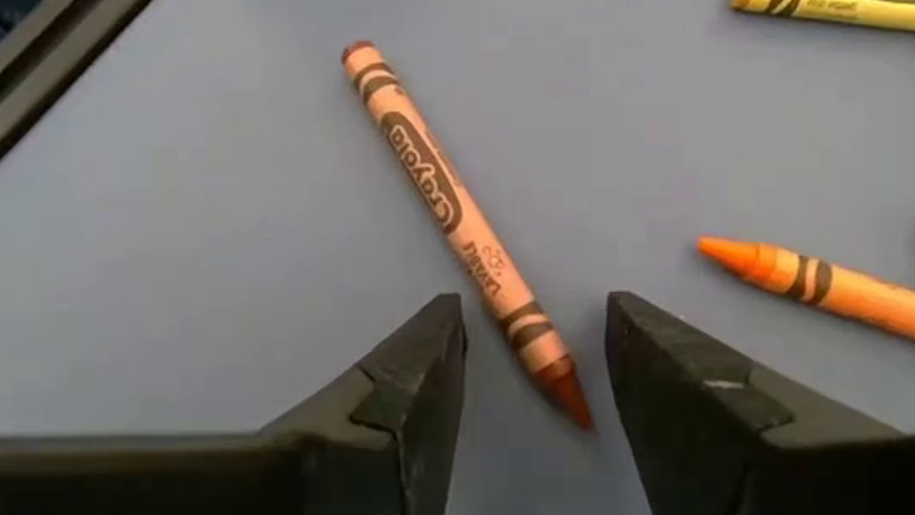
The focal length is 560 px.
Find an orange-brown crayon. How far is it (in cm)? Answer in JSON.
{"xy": [536, 340], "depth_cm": 9.3}
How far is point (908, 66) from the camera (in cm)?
11.5
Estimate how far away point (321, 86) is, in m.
0.11
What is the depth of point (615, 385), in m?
0.10
